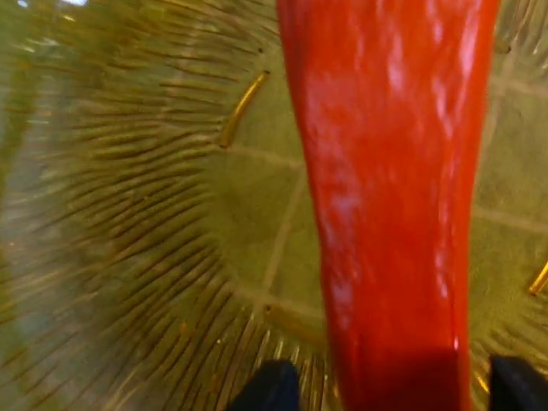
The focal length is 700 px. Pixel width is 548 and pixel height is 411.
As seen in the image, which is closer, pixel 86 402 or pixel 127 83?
pixel 86 402

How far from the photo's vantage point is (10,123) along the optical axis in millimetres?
204

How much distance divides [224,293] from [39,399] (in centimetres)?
5.2

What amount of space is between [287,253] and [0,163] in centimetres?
8.0

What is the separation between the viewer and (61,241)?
0.204 metres

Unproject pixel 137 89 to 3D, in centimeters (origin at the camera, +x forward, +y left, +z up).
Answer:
(21.8, 4.0, 3.4)

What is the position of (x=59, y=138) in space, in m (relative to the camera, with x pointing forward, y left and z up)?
(0.210, 0.060, 0.019)

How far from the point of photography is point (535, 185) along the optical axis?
0.188m

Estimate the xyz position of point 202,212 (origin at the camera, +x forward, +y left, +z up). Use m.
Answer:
(0.206, 0.020, -0.002)

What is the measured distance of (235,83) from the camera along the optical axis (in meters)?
0.216

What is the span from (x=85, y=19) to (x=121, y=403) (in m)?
0.110

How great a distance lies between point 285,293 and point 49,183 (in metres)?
0.073

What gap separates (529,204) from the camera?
18.7cm

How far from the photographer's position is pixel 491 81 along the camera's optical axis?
7.87 inches

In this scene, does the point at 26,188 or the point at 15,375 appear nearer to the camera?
the point at 15,375

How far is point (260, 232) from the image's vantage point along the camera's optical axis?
7.93 inches

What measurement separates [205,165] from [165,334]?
0.163 feet

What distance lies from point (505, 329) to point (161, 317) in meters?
0.094

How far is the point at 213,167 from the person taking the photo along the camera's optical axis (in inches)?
8.26

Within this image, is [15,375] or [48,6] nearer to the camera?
[15,375]

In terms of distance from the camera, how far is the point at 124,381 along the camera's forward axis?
0.628 feet
